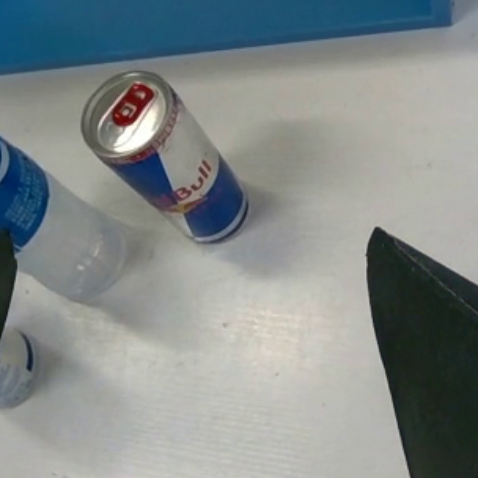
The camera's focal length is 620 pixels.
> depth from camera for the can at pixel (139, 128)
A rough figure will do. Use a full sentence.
The image puts the can at pixel (139, 128) at a depth of 0.31 meters.
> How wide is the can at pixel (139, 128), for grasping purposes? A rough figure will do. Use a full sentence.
From the image, the width of the can at pixel (139, 128) is estimated at 0.05 meters.
